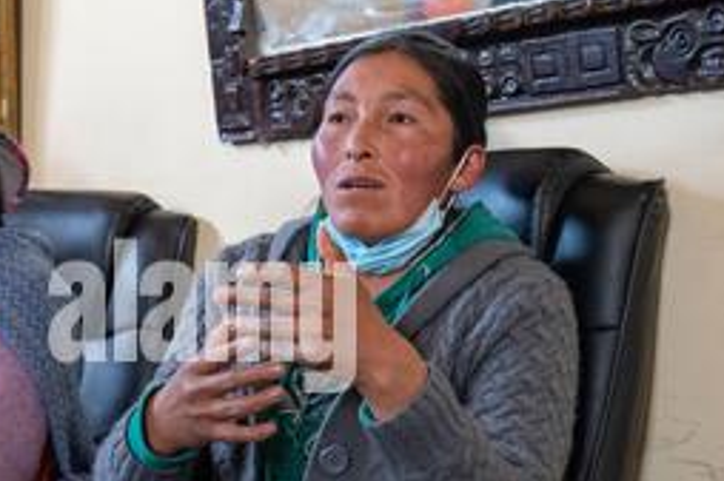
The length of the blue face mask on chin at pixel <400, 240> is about 0.20 m.
